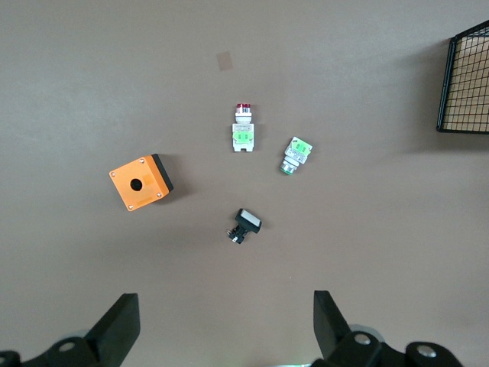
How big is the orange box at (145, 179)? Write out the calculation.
Physical span ≈ 8.7 cm
Edges: (119, 192), (165, 170)
Span in pixels = √((165 - 119)² + (192 - 170)²) = 51 px
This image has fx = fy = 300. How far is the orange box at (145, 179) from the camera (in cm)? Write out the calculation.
Distance from the camera = focal length · physical span / span in pixels = 300 · 8.7 / 51 = 51.2 cm
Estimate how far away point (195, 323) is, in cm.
63.8
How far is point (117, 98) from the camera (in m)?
0.540
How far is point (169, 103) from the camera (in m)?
0.538
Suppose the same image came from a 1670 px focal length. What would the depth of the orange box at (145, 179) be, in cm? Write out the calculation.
Distance from the camera = focal length · physical span / span in pixels = 1670 · 8.7 / 51 = 284.9 cm
